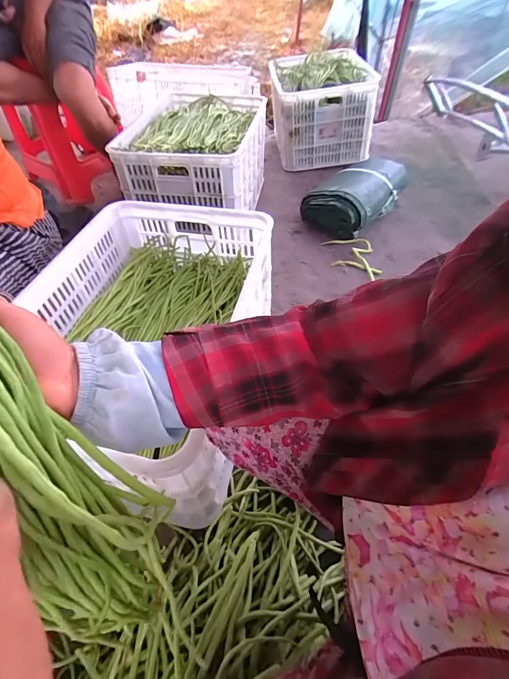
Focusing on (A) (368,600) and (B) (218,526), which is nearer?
(A) (368,600)

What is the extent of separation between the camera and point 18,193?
2.461 ft

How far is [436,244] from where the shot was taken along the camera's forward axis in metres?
1.280

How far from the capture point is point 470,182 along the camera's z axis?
1.470 m

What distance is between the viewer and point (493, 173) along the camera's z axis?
4.826ft

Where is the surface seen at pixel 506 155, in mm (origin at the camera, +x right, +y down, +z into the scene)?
(1084, -789, 1467)

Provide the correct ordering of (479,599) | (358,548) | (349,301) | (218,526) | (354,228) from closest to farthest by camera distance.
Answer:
(479,599) → (349,301) → (358,548) → (218,526) → (354,228)

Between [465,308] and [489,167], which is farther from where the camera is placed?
[489,167]

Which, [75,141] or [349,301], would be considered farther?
[75,141]

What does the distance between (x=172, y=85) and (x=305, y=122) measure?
597mm

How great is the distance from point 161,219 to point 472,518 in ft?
2.731

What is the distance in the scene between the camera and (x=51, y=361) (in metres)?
0.253

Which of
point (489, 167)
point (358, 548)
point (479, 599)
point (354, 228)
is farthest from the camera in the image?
point (489, 167)

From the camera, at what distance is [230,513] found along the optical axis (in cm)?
65.0

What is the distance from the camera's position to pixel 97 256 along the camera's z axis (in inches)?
31.83

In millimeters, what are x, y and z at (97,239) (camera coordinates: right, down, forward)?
(-369, -234, 804)

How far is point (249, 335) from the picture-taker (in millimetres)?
301

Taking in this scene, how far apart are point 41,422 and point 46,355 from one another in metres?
0.051

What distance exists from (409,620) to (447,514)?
0.073 meters

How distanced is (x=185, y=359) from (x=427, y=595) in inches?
9.27

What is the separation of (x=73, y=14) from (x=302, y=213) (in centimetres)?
94.9

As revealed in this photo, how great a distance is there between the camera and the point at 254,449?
365 millimetres

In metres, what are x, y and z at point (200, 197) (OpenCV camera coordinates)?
(-0.168, -0.447, 1.074)
